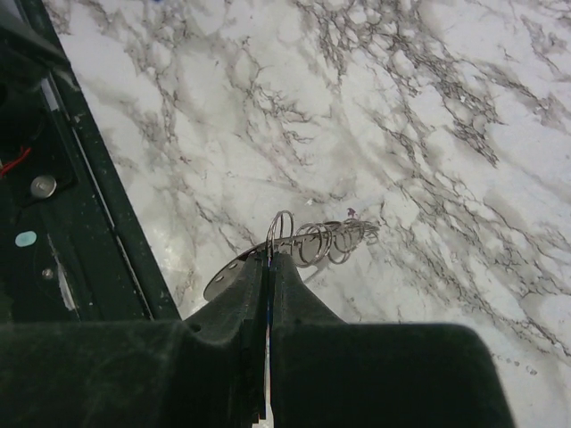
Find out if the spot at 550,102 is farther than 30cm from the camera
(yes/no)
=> Yes
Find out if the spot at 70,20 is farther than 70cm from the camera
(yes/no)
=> No
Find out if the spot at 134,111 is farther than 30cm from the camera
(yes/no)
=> Yes
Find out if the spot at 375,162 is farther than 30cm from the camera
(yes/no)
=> Yes
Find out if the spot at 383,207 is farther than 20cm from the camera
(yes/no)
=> Yes
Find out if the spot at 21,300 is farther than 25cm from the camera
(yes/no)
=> Yes
